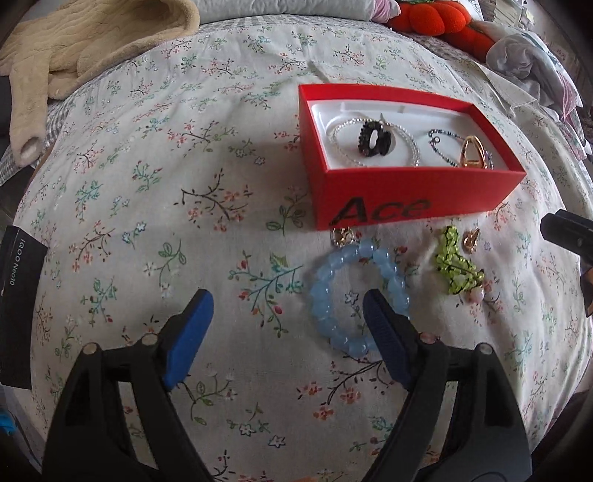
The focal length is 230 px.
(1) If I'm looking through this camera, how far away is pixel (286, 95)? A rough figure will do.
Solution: Its depth is about 0.21 meters.
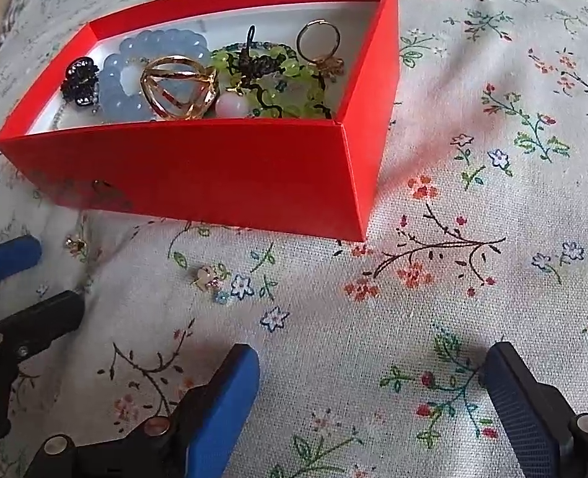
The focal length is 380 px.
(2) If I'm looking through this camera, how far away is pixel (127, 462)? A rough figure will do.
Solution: Its depth is about 0.06 meters.
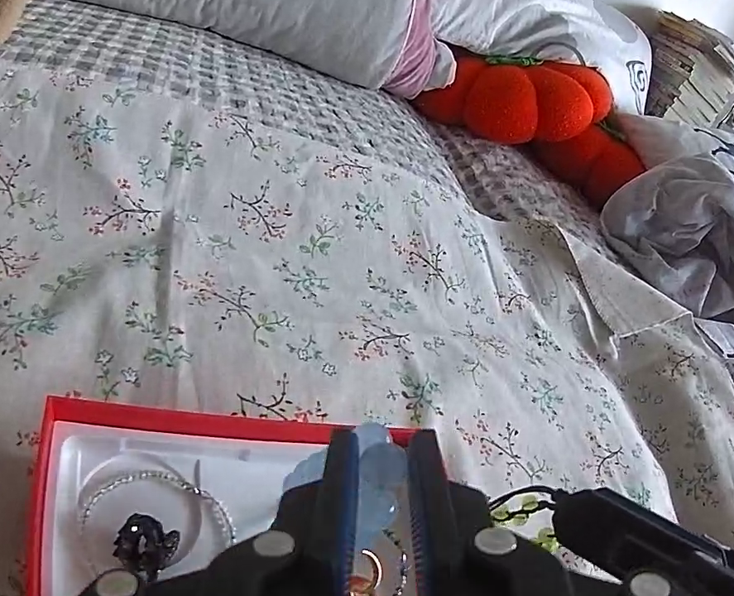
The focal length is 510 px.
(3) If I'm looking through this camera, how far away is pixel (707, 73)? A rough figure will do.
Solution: Its depth is about 0.98 meters.
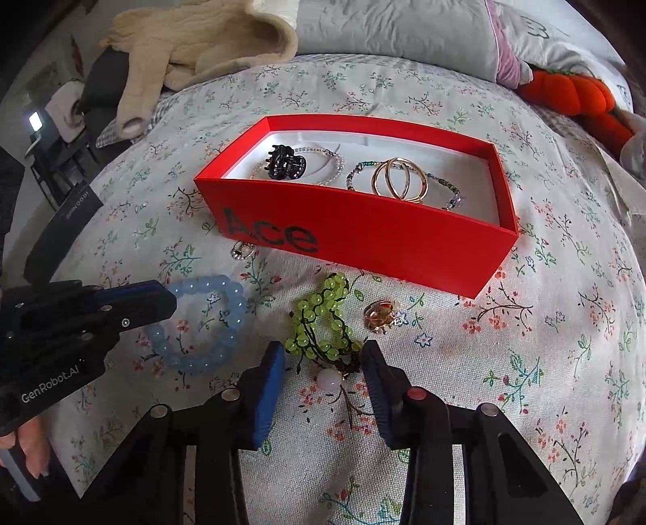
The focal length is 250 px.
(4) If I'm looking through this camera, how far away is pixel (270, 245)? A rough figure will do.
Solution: Its depth is about 0.16 meters.
